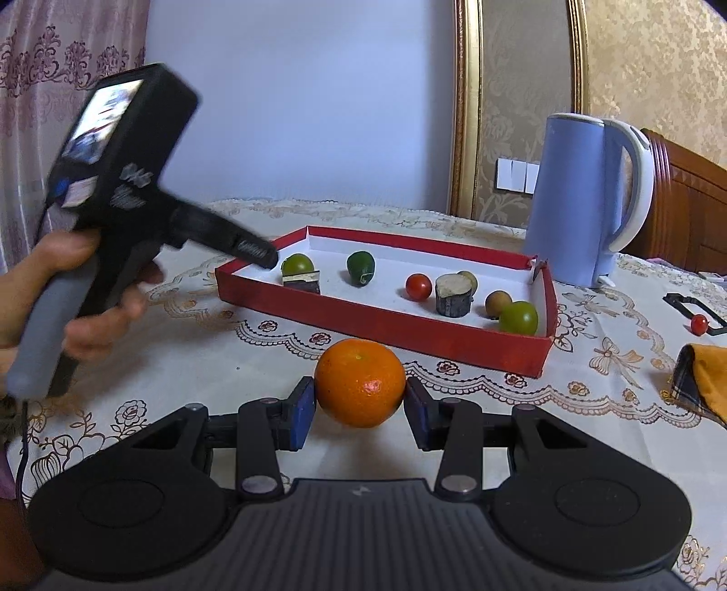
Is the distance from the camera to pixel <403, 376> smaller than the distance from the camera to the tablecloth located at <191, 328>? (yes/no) yes
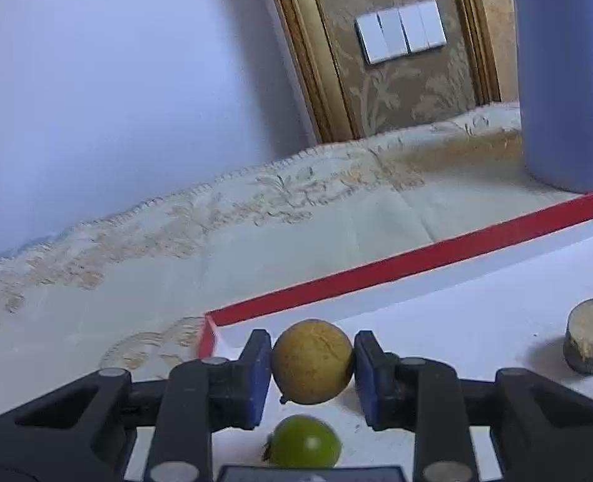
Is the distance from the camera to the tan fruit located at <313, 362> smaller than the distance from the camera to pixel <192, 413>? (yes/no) no
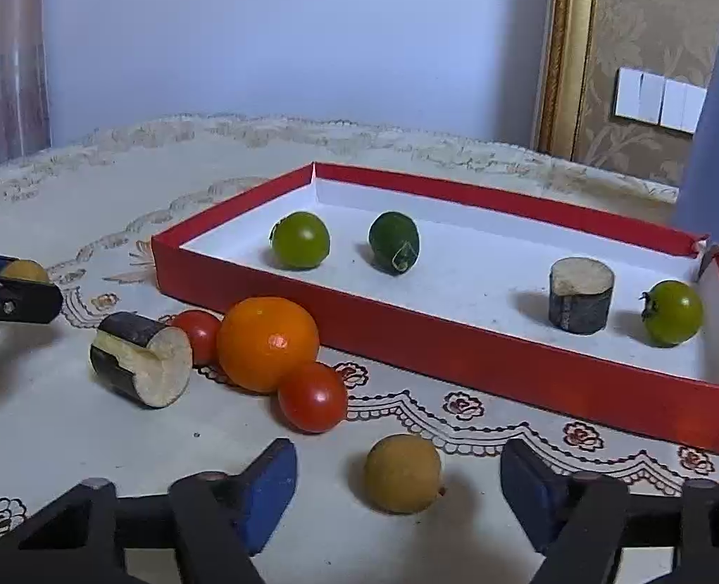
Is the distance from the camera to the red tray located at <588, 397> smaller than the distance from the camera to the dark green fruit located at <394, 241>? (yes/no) yes
